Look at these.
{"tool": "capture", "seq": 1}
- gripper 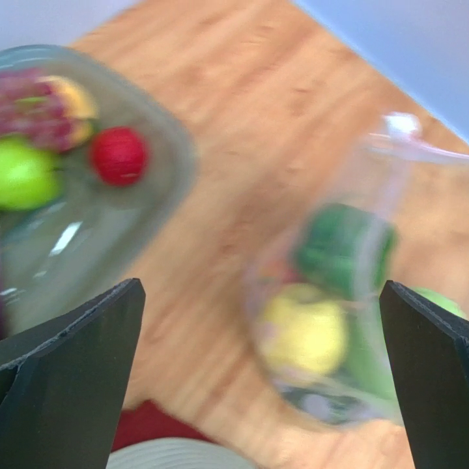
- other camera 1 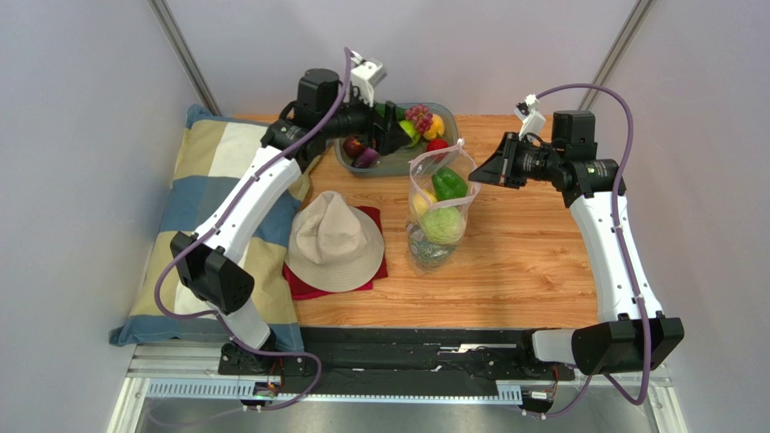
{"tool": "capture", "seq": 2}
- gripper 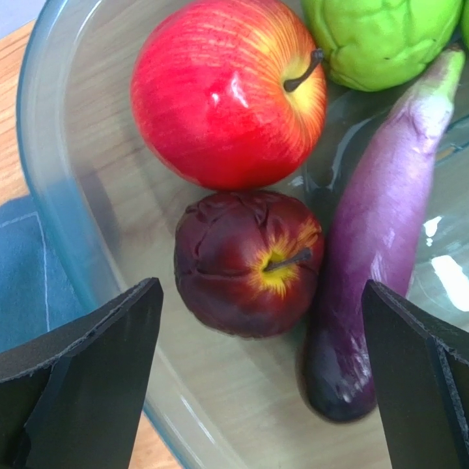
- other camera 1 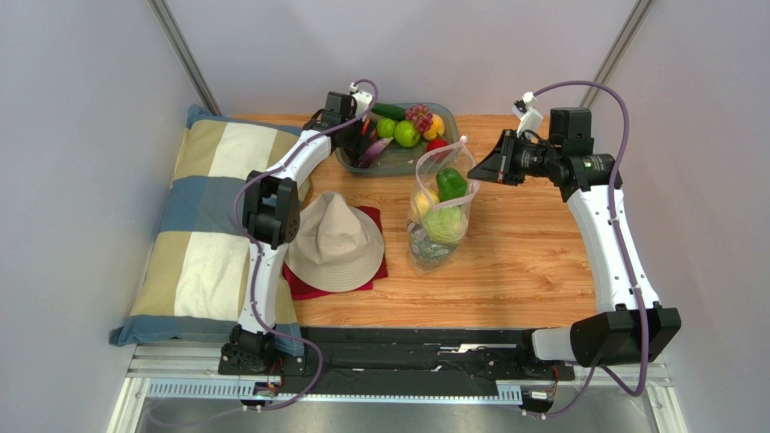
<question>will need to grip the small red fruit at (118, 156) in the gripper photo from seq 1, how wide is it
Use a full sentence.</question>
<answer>The breadth of the small red fruit at (118, 156) in the gripper photo from seq 1 is about 0.063 meters.</answer>
